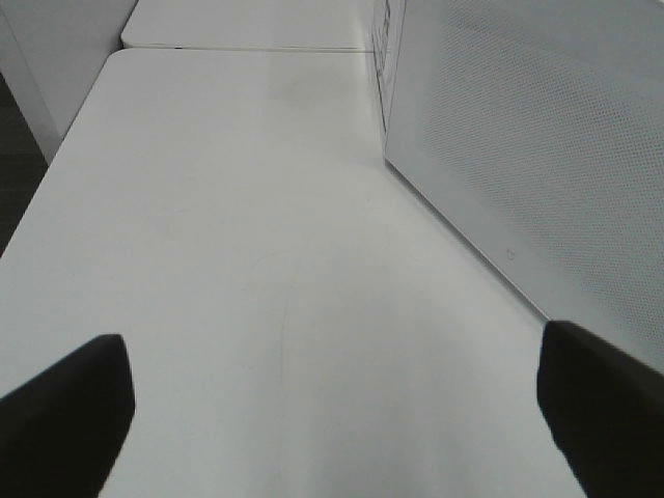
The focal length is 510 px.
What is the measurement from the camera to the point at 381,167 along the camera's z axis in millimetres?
552

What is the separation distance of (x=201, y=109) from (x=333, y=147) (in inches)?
6.65

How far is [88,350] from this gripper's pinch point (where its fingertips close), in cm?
5.2

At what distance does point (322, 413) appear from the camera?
1.214ft

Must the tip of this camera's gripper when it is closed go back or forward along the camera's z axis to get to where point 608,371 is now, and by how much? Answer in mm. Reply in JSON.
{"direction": "back", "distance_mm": 27}

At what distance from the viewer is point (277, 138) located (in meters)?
0.580

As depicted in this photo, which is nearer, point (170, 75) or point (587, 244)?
point (587, 244)

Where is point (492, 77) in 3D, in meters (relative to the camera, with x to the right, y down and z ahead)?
(0.116, -0.107, 0.369)

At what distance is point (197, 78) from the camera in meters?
0.655

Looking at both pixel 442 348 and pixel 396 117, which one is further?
pixel 396 117

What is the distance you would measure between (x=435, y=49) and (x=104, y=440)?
1.241 feet

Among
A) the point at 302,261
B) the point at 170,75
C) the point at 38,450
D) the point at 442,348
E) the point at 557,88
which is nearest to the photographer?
the point at 38,450

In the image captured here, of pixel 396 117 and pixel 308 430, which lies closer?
pixel 308 430

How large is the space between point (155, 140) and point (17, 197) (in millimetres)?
1306

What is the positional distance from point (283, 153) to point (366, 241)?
152mm

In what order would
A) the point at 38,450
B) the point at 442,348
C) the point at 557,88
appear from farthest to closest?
the point at 442,348 > the point at 557,88 > the point at 38,450

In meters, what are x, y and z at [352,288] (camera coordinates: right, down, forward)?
(0.019, 0.054, 0.444)

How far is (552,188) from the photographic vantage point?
360mm

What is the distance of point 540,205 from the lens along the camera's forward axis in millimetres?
376

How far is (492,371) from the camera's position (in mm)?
397

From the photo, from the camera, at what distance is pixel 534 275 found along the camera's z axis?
41.3 cm

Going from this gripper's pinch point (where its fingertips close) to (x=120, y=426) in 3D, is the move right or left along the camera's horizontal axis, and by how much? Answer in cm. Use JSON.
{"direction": "left", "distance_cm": 4.6}

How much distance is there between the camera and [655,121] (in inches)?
11.05

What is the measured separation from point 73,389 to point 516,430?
1.133ft

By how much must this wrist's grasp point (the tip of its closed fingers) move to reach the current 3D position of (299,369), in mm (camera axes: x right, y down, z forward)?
(-23, 78, 271)

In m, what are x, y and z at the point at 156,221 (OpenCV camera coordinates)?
(-0.166, -0.005, 0.489)

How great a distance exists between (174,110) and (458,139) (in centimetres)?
34.7
